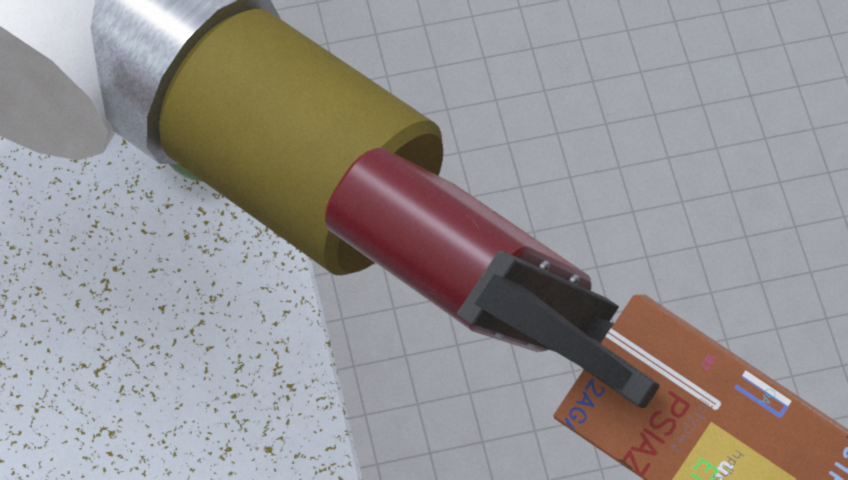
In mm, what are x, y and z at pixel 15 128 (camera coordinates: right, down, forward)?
(-141, -39, 782)

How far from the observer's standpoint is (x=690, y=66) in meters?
2.026

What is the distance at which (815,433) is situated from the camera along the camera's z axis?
641 mm

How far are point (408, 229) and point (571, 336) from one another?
0.064m

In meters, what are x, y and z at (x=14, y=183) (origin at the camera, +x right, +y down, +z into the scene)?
(-0.185, -0.025, 1.018)

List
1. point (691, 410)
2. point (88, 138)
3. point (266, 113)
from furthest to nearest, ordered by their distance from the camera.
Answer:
1. point (88, 138)
2. point (266, 113)
3. point (691, 410)

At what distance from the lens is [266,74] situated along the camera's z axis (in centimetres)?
71.5

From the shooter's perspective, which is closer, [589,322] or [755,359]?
[589,322]

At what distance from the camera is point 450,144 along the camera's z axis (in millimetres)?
1985

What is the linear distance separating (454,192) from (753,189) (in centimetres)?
130.3

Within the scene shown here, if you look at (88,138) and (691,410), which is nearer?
(691,410)

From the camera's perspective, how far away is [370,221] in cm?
67.4

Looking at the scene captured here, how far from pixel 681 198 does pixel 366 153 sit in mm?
1308

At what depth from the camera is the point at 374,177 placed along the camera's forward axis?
67.6 cm

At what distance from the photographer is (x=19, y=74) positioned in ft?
2.433

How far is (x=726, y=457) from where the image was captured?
645mm

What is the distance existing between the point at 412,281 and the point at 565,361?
1.234 m

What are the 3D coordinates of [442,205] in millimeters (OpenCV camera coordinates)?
(5, -10, 671)

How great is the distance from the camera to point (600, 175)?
1.975 meters

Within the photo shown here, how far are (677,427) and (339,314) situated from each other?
127.1 cm

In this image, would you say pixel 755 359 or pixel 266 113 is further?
pixel 755 359

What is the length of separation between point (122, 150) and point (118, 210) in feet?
0.100

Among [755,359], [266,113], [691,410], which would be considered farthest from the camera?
[755,359]
